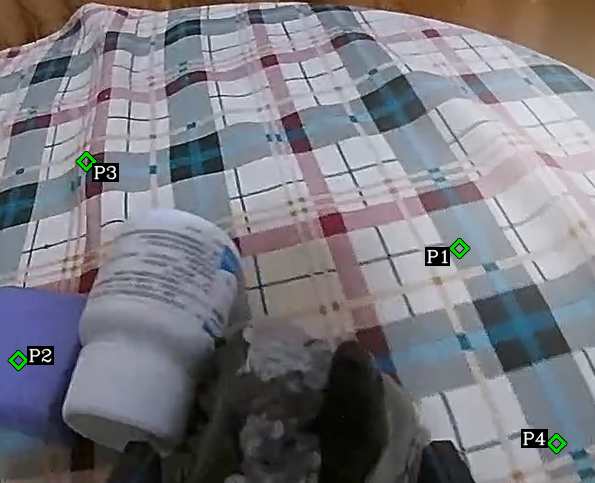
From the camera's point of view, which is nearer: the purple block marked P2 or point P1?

the purple block marked P2

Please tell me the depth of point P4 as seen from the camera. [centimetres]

11.7 centimeters

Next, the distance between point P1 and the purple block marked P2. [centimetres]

13.0 centimeters

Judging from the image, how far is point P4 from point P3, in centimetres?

19.5 centimeters

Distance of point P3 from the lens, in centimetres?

21.4 centimeters

